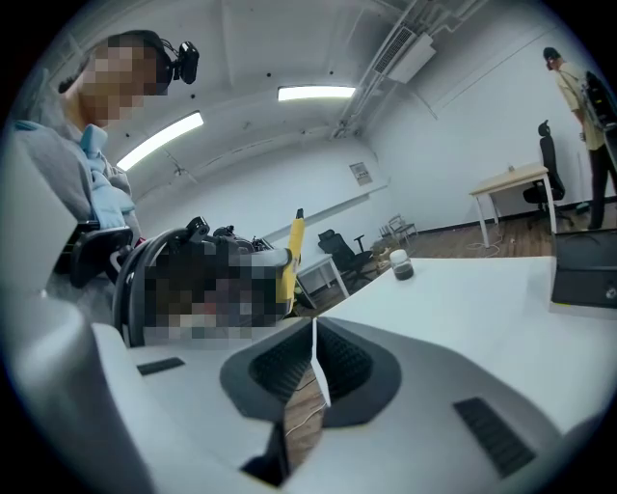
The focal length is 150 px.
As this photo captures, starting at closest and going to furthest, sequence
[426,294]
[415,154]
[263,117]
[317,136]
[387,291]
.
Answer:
[426,294] < [387,291] < [263,117] < [415,154] < [317,136]

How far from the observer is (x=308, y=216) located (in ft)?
8.85

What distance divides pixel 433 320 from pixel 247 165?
3200 mm

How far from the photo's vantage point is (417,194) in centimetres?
265.1

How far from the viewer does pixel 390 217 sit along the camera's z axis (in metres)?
3.19

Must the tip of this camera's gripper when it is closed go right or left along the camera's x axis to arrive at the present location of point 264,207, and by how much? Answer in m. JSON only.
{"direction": "left", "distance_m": 0.877}

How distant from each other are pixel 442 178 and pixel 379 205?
57.05 inches

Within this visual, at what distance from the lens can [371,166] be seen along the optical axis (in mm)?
3134

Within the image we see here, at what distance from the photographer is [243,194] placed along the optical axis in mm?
2429

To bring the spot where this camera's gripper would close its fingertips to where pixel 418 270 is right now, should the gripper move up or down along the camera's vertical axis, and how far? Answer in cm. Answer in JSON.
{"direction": "down", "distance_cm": 3.9}

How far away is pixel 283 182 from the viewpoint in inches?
103.08

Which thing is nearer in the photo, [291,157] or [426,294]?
[426,294]

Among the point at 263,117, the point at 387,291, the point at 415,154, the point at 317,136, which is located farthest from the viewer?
the point at 317,136

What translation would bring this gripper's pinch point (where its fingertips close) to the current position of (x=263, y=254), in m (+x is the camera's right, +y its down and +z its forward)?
(-0.062, -0.042, 0.090)

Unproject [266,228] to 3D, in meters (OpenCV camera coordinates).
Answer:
(-0.834, -0.327, 2.505)

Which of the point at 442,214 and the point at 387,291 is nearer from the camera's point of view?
the point at 387,291

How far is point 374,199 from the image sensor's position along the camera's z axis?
122.21 inches

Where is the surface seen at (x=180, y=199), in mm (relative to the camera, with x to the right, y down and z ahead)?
(-2500, -893, 2119)

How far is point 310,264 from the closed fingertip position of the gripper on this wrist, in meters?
1.78

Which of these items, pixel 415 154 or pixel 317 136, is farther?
pixel 317 136

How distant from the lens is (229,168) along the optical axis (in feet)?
7.78

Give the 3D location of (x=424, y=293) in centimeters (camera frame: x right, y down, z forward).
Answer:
(33.0, 14.0, 36.3)

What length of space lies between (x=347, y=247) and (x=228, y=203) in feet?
7.56

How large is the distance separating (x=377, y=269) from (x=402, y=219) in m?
1.73

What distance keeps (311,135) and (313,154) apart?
1.399ft

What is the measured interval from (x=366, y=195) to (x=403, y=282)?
3.01m

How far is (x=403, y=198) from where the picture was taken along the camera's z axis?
301.8 centimetres
